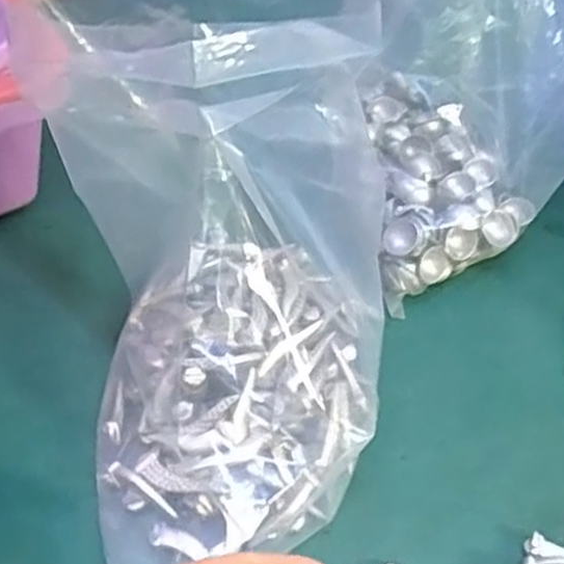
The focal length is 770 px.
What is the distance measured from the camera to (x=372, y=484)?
1.073 ft

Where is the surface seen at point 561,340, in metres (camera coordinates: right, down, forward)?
(0.145, 0.030, 0.392)

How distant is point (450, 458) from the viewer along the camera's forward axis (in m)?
0.340

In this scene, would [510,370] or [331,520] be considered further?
[510,370]

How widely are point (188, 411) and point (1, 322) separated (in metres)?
0.121

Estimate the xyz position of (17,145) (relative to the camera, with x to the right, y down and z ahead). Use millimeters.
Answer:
(-133, -69, 397)

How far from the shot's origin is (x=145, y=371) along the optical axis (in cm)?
34.9

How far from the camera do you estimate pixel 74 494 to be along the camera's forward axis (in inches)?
12.65

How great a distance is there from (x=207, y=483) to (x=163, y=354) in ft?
0.212

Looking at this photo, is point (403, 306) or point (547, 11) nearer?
point (547, 11)

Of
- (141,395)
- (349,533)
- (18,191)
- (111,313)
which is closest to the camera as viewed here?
(349,533)

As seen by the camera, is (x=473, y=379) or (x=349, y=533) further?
(x=473, y=379)

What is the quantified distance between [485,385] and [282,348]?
10.6 cm

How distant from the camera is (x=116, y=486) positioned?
0.320 m

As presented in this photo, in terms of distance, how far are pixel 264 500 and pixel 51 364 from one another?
130 millimetres

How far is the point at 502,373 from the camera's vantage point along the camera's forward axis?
14.80 inches

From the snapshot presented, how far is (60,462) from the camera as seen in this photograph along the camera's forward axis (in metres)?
0.332

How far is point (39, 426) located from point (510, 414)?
0.708ft

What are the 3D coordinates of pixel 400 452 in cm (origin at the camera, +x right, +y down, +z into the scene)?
(5.3, 7.6, 34.0)

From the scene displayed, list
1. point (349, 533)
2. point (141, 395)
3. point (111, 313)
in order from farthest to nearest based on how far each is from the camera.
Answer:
point (111, 313), point (141, 395), point (349, 533)

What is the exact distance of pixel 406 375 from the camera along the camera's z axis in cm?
37.1

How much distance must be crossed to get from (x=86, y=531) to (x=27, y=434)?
0.056 metres

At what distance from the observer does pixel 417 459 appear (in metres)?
0.338
